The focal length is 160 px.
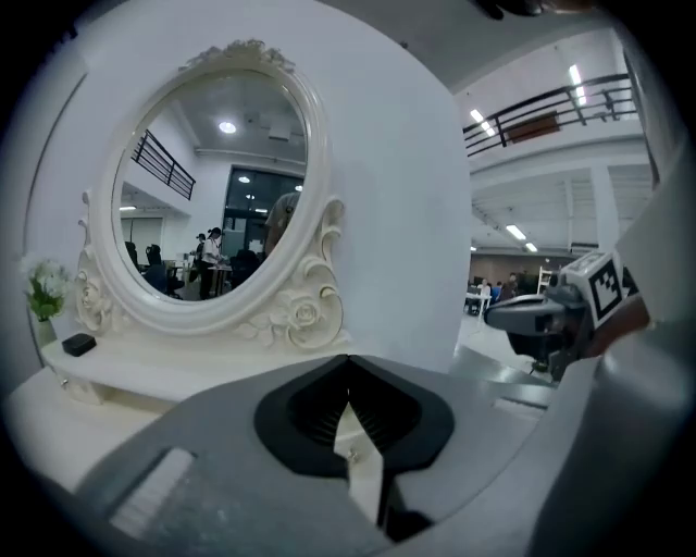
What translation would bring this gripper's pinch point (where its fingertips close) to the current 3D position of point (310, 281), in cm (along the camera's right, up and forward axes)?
(-7.9, 4.1, 20.9)

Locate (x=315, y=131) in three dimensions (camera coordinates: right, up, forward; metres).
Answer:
(-0.064, 0.300, 0.274)

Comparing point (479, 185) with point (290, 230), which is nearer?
point (290, 230)

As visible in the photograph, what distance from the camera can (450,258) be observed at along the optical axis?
54.4cm

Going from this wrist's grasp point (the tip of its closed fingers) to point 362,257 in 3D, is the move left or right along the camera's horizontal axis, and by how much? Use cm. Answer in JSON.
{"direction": "right", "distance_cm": 3.2}

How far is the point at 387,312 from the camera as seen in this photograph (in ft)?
1.485

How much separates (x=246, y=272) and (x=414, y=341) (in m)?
0.533

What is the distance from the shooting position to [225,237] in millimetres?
286

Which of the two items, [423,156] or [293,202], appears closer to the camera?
[293,202]

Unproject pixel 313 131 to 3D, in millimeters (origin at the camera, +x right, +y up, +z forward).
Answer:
(-68, 300, 273)

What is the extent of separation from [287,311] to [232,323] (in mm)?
108

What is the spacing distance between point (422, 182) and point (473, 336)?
355.6 centimetres

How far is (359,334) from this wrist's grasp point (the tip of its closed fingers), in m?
0.332

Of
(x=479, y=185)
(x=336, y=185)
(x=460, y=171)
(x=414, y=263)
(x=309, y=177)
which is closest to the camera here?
(x=309, y=177)

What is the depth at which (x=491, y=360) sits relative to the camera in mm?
1797

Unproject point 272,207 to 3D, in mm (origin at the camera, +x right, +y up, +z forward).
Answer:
(-151, 138, 304)

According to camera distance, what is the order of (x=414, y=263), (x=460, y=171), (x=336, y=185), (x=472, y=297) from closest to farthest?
(x=336, y=185)
(x=414, y=263)
(x=460, y=171)
(x=472, y=297)

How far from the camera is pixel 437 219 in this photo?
499mm

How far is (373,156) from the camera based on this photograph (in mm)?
385

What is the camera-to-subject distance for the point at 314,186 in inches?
11.47

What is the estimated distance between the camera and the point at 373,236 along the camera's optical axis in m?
0.411

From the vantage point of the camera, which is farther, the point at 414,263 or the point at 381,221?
the point at 414,263

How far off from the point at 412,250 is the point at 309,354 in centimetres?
39.4

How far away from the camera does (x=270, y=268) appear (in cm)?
28.1

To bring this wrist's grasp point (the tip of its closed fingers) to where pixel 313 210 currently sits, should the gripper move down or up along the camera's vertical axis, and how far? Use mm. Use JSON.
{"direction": "up", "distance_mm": 176}

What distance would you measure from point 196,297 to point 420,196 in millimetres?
633

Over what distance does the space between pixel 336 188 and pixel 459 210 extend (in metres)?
0.505
